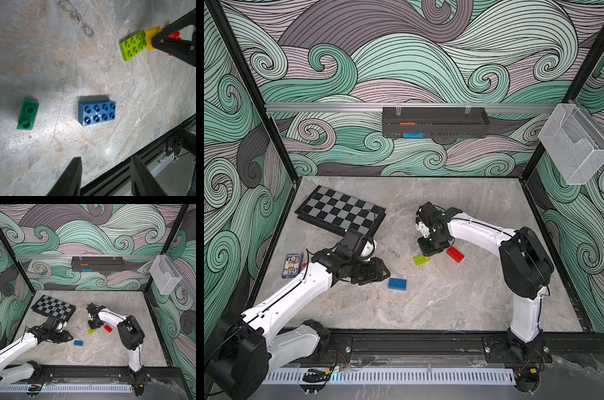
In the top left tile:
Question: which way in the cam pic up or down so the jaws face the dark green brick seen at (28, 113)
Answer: Head up to aim at the dark green brick seen at (28, 113).

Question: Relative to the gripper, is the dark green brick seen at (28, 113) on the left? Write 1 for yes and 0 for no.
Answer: 1

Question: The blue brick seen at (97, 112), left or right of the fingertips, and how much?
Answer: 1.4 centimeters left or so.

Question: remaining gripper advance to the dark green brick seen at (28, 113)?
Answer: 3.9 centimeters.

